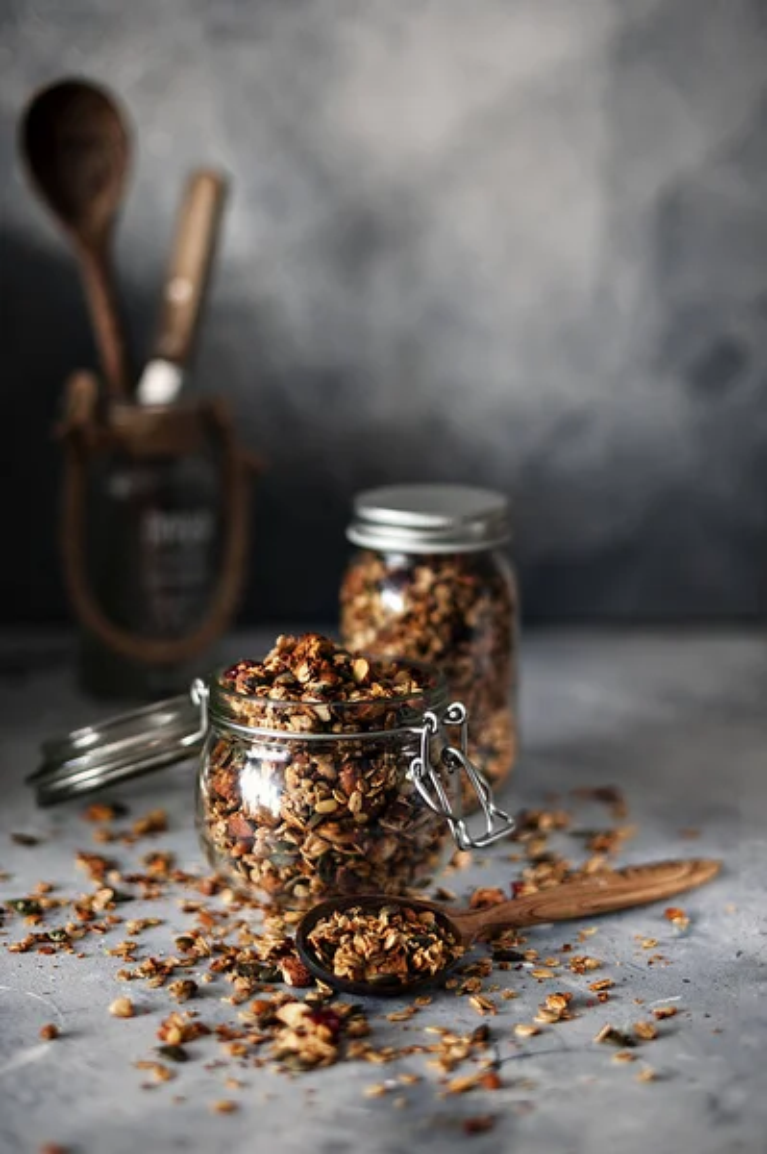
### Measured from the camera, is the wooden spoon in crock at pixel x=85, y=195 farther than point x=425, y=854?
Yes.

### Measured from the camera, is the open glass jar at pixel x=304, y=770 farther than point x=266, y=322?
No.

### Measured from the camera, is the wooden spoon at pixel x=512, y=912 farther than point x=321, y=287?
No.

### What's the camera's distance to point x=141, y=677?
Roughly 121.6 cm.

